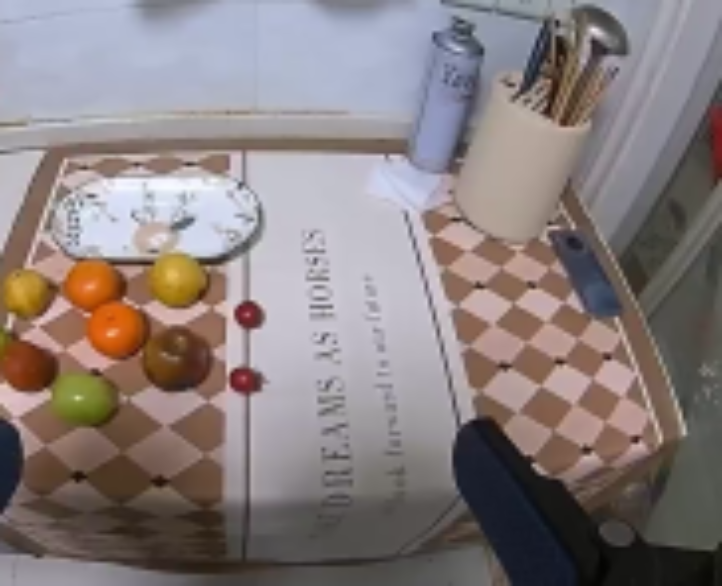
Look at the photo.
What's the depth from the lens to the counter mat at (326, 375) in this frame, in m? 0.551 m.
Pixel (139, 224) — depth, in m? 0.626 m.
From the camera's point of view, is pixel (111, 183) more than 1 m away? No.
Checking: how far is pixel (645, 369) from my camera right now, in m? 0.628 m.
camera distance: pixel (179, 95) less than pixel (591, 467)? No.
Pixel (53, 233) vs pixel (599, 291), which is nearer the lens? Pixel (53, 233).
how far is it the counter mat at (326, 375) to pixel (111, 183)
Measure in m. 0.399 m.
